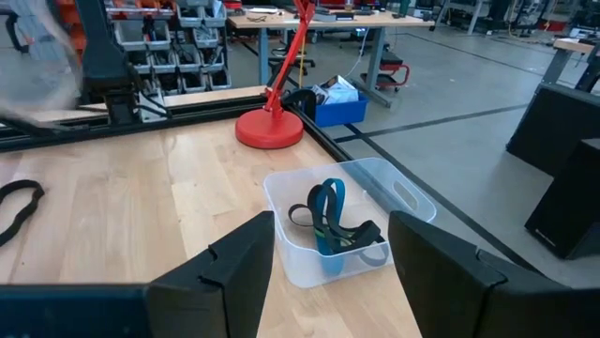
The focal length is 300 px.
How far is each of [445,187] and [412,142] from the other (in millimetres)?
564

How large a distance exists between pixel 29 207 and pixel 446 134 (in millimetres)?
2648

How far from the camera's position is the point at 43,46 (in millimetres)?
2167

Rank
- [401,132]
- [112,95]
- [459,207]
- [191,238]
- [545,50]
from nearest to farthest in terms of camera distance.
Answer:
[191,238], [112,95], [459,207], [401,132], [545,50]

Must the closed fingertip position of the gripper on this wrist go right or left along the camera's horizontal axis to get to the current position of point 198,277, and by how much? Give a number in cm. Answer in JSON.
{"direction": "left", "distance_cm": 3.1}

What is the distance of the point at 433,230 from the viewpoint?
8.7 centimetres

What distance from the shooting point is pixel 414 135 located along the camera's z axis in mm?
2467

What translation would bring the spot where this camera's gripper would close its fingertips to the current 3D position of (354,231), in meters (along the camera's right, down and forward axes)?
(0.061, 0.062, 0.294)

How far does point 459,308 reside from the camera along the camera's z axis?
0.066 meters

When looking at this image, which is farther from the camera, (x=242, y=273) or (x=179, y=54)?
(x=179, y=54)

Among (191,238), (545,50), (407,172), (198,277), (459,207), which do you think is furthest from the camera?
(545,50)

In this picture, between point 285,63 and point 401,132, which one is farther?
point 401,132

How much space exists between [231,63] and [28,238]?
11.272 ft

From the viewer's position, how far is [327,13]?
2484 mm

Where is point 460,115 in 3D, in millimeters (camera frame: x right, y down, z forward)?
(1507, -524, 2846)

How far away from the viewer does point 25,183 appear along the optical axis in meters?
0.472

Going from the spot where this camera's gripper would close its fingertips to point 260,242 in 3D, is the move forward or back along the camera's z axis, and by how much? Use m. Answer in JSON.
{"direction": "back", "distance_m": 0.026}

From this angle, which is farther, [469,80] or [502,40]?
[502,40]

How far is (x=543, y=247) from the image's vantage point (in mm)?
1539

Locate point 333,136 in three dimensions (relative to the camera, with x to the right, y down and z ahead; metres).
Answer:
(0.251, -0.266, 2.384)

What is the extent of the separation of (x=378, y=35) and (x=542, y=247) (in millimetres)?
2112

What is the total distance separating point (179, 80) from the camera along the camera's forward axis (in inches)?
84.75

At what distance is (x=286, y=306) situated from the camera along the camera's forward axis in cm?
34.3

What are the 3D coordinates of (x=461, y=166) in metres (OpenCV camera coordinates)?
(1.130, -0.027, 2.123)

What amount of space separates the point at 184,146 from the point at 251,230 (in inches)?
22.19

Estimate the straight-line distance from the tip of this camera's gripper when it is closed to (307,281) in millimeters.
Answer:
271

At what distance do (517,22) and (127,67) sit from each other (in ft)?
23.478
